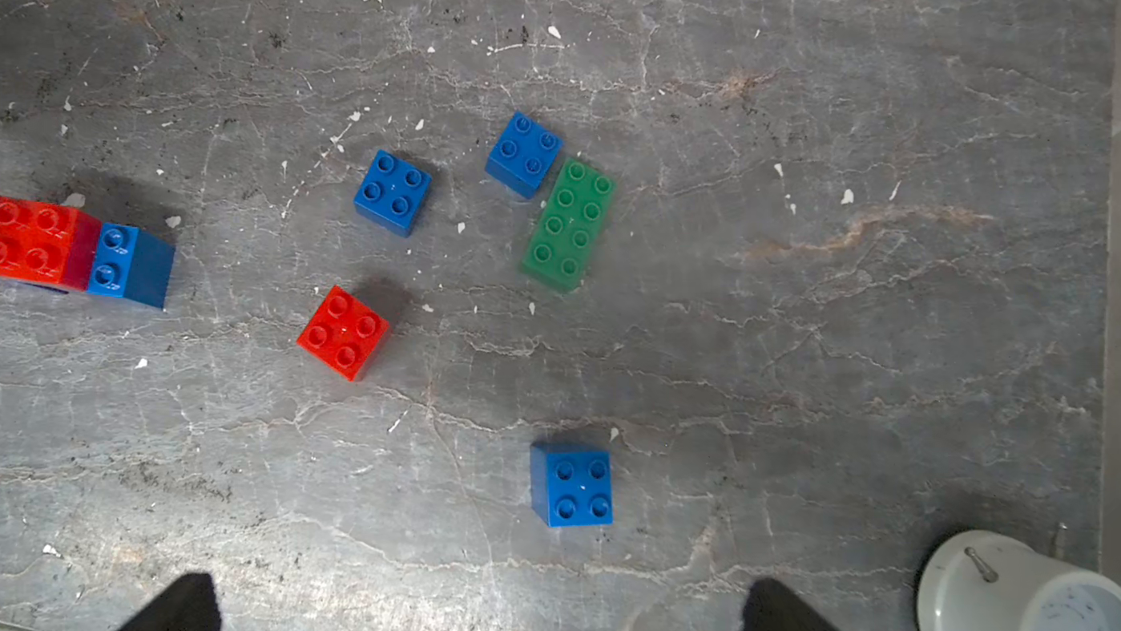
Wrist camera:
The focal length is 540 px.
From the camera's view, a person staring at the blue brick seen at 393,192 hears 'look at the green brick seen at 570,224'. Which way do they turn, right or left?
Right.
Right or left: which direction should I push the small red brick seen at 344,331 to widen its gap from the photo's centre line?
Left.
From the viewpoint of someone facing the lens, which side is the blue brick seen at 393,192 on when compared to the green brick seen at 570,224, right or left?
Right.
